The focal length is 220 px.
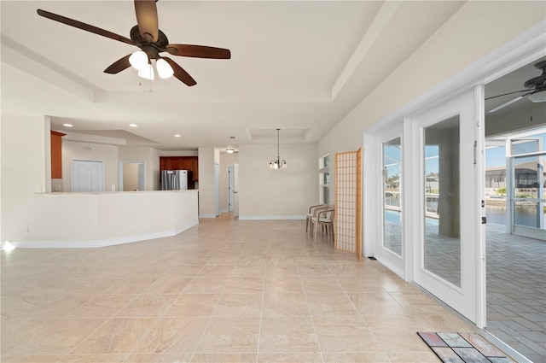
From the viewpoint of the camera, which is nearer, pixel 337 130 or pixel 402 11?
pixel 402 11

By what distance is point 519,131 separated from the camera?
4.70 m

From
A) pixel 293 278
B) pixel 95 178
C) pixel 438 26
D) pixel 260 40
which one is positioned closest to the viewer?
pixel 438 26

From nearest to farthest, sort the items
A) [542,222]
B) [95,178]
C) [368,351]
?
1. [368,351]
2. [542,222]
3. [95,178]

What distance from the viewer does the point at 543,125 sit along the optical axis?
4387 mm

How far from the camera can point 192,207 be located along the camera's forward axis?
6973 mm

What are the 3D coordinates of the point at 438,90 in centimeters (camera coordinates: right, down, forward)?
(156, -86, 205)

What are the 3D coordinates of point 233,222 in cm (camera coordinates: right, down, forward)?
(-138, 142, 762)

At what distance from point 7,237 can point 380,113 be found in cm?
747

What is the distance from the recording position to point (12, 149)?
14.7 feet

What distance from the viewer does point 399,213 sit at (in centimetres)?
312

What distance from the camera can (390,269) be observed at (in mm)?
3227

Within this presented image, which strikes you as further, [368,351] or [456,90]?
[456,90]

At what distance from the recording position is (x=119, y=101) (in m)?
3.87

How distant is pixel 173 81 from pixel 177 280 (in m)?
2.98

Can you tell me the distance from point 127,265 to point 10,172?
3.52m

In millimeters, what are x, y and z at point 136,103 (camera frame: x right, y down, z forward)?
(-2450, -1389, 3920)

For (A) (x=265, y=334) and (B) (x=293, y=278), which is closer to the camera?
(A) (x=265, y=334)

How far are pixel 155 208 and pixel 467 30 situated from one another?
6.00 m

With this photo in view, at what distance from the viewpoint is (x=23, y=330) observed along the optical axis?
6.43 feet

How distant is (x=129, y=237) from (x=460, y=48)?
6.16 meters

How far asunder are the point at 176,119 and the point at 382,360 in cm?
514

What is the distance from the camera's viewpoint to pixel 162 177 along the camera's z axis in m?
8.72
